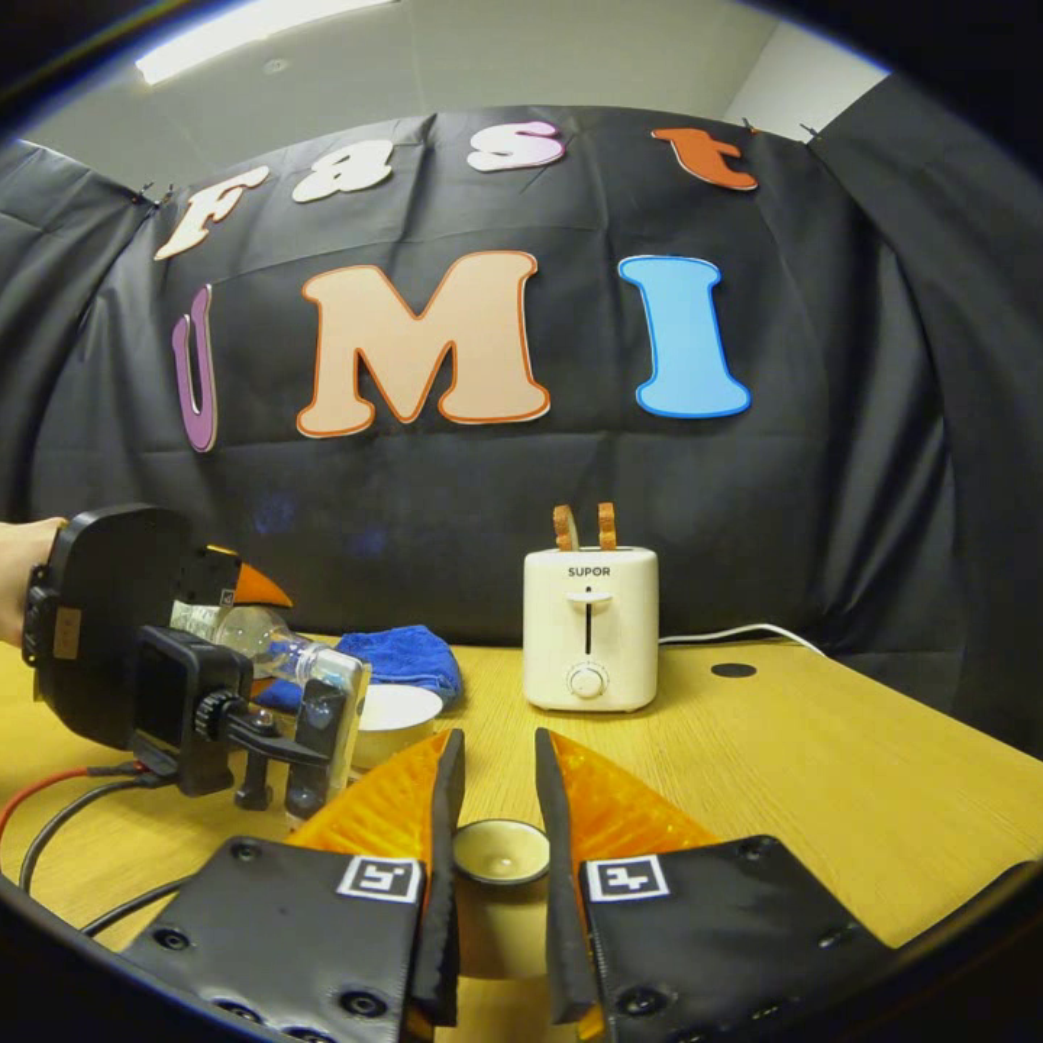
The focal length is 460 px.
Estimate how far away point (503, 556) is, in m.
0.664
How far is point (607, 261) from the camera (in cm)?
60.2
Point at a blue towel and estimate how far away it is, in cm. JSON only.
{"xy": [404, 654], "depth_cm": 50.3}
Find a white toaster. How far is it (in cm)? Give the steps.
Pixel: (591, 588)
Edge pixels: (523, 628), (656, 628)
Size in pixels = 656 − 523 = 133 px
True size ≈ 12.6 cm
Distance from the camera = focal length × true size / size in pixels = 460 × 12.6 / 133 = 43.6 cm
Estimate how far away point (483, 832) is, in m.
0.101
